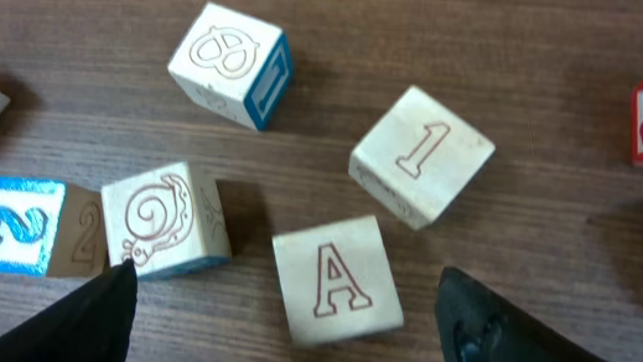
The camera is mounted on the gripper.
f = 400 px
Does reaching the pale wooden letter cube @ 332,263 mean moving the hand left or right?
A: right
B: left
A: right
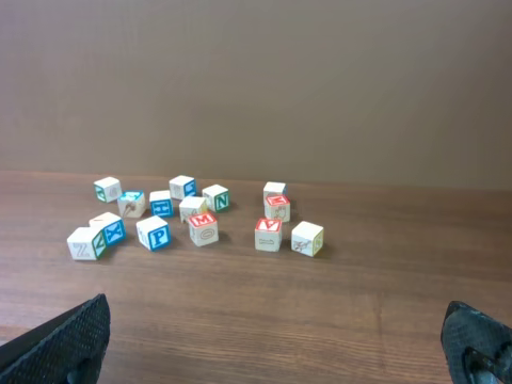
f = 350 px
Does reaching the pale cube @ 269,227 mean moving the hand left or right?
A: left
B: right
A: left
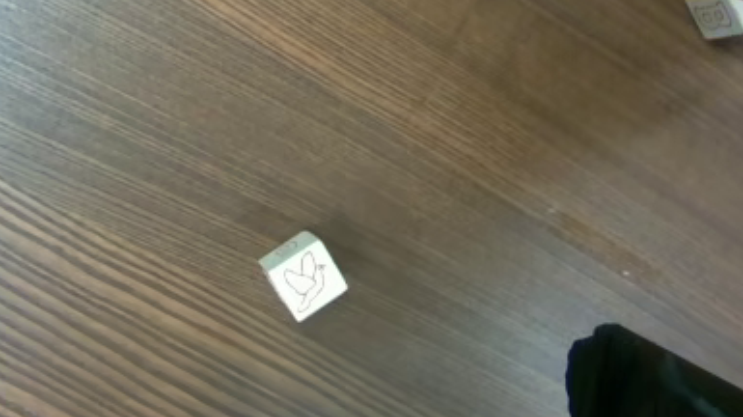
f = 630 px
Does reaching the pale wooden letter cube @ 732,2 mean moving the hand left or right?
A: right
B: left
A: right
